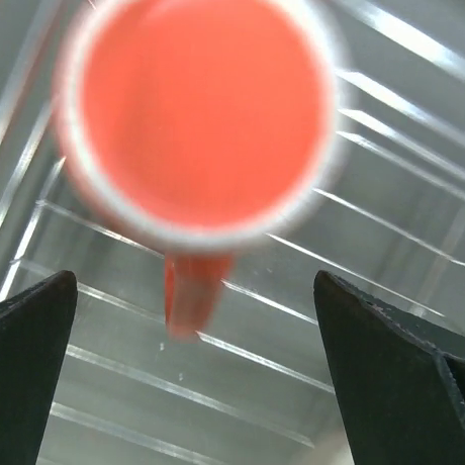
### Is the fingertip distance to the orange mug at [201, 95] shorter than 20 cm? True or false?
True

